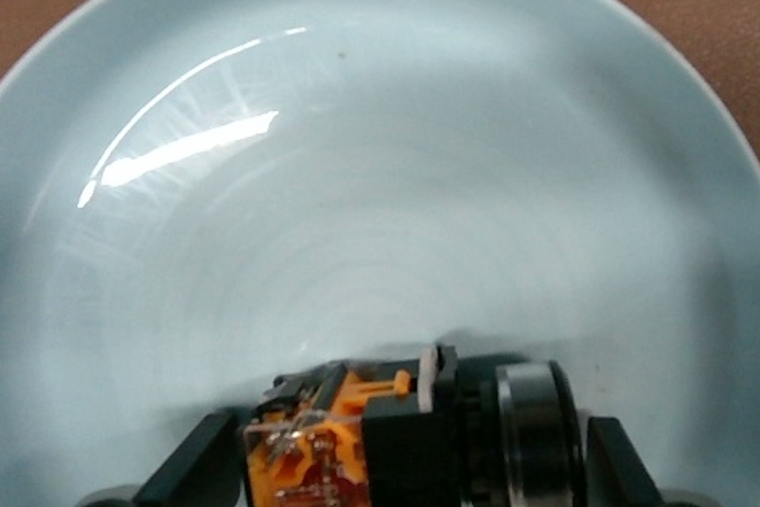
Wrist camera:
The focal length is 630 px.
Query: Distance and direction, both horizontal and vertical, from the gripper's aim to the blue plate seen at (x=607, y=115)?
Result: The offset is 45 millimetres to the right and 87 millimetres up.
Query: what is distance of the orange switch seen at (x=416, y=470) to the camera
Result: Roughly 120 millimetres.
Query: How far does the orange switch seen at (x=416, y=470) sit to either side of the jaws?
Result: Best guess: 4 millimetres to the right.
